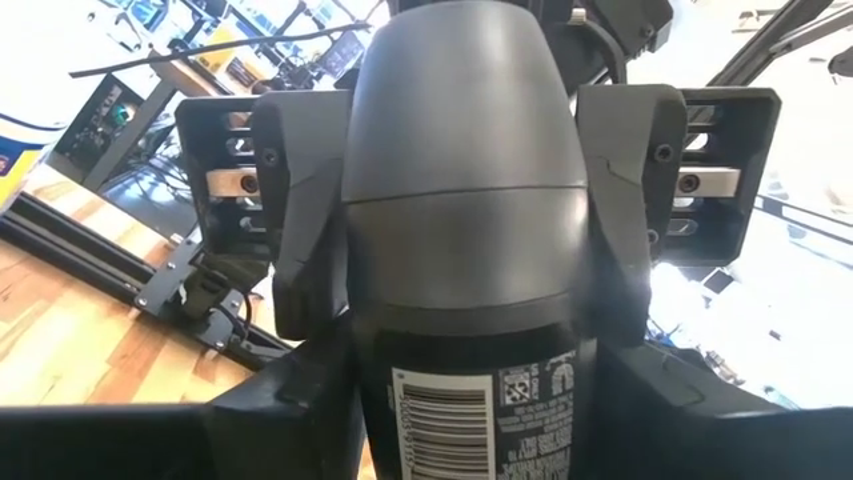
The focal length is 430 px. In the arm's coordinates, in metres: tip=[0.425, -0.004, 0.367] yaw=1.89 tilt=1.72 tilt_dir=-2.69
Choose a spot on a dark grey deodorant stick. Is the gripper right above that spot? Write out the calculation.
Dark grey deodorant stick: at (465, 228)
Spot straight below the gripper: (469, 319)
Gap right in the picture ≈ -0.022 m
Gap up in the picture ≈ -0.042 m, ignoring height (the point only appears above the landing spot because of the viewpoint)
Picture right, in the arm's axes = (cos(yaw), sin(yaw)) = (cos(1.89), sin(1.89)) = (-0.314, 0.949)
Picture up, in the arm's axes = (-sin(yaw), cos(yaw)) = (-0.949, -0.314)
Move = gap right × picture right + gap up × picture up = -0.022 × (-0.314, 0.949) + (-0.042) × (-0.949, -0.314) = (0.047, -0.008) m
New position = tip + move = (0.425, -0.004) + (0.047, -0.008) = (0.472, -0.012) m
Length of the move = √(0.047² + (-0.008)²) = 0.048 m
Lined up (within 0.02 m)? 0.048 ≥ 0.02, so no
